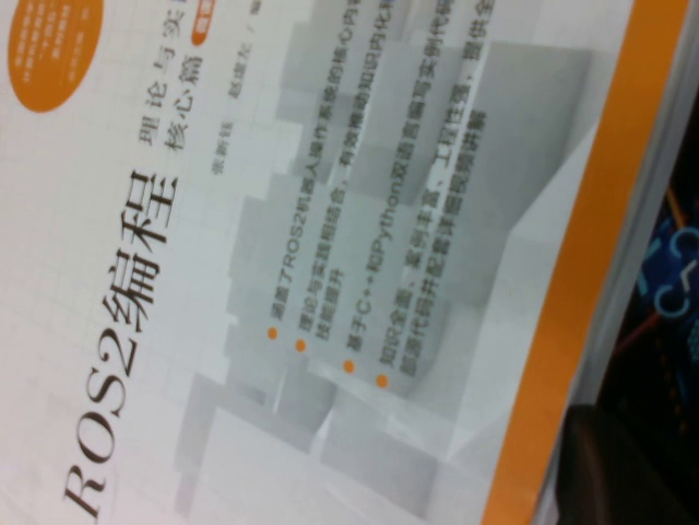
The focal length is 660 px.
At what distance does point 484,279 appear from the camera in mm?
122

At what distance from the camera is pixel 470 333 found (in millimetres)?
123

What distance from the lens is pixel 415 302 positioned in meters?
0.129

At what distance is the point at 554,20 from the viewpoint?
0.119 metres

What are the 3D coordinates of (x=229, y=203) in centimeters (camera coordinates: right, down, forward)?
(-2.7, -1.7, 15.4)

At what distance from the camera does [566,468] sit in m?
0.112

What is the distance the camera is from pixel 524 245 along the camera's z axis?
11.8 centimetres

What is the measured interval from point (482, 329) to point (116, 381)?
100 millimetres

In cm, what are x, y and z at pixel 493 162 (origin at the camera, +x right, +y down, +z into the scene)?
(2.7, -2.1, 12.2)

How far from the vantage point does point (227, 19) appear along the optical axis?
0.520 ft

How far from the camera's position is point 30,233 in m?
0.195

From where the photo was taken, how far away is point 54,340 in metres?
0.187

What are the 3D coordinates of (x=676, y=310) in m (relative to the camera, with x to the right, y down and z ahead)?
(0.063, 0.006, 0.128)

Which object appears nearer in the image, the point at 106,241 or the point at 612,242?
the point at 612,242

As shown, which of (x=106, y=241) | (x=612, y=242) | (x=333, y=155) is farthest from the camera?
(x=106, y=241)

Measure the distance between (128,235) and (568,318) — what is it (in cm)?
11.3

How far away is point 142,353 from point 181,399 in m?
0.017

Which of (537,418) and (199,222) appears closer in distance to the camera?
(537,418)

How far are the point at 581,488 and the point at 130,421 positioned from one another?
0.113m

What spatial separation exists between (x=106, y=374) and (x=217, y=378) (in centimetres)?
3.9

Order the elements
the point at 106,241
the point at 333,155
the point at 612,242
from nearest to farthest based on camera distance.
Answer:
the point at 612,242 → the point at 333,155 → the point at 106,241

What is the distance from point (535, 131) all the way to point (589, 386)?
46 millimetres

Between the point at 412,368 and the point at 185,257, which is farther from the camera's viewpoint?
the point at 185,257
